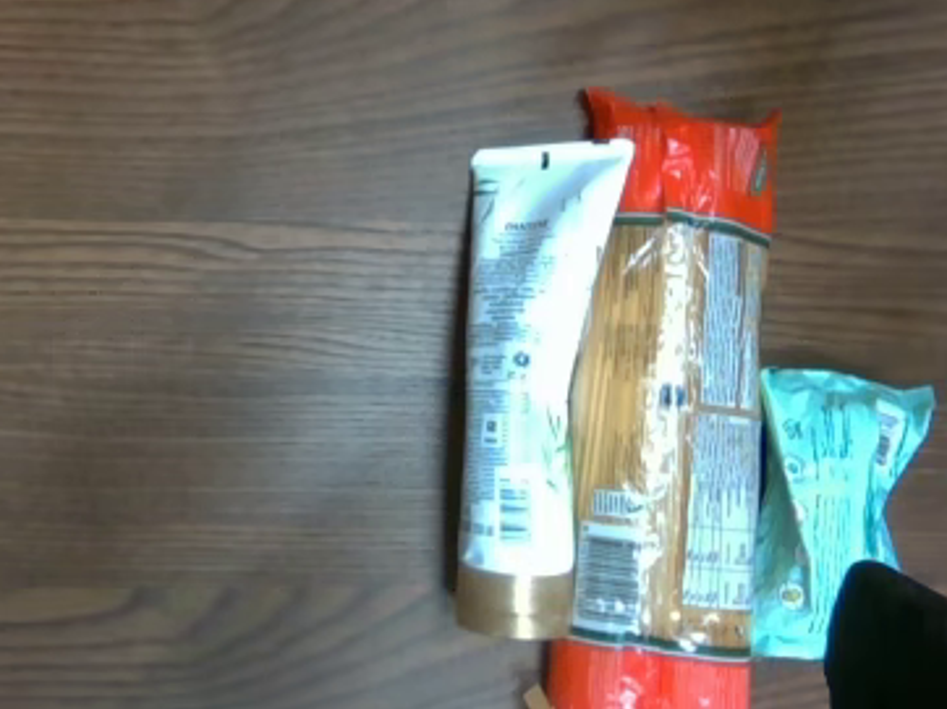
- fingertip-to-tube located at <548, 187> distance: 0.301 metres
